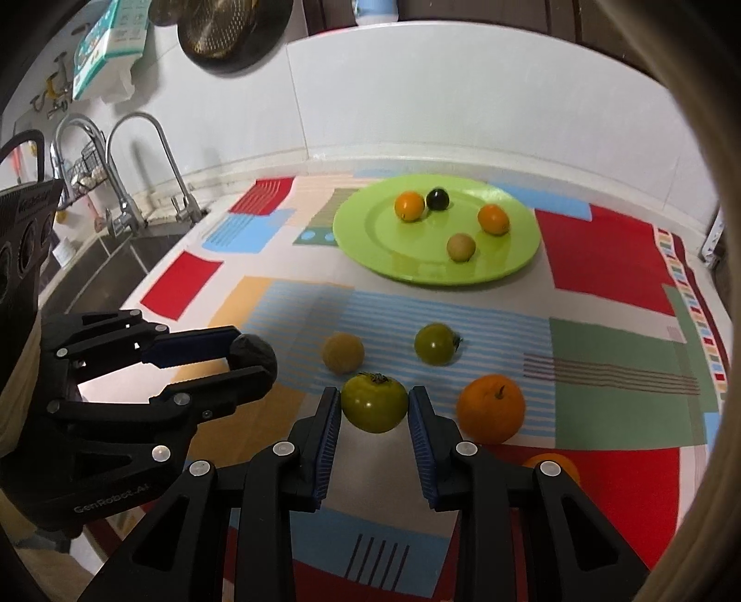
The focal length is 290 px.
Moving the green tomato @ [374, 402] over to the orange @ [491, 407] requires a horizontal shift in the frame to the right.
In this photo, the way the tan fruit @ [342, 353] must go, left or right, to reach the orange @ [491, 407] is right.
the tan fruit @ [342, 353] is the destination; in depth from the camera, the green tomato @ [374, 402] goes farther
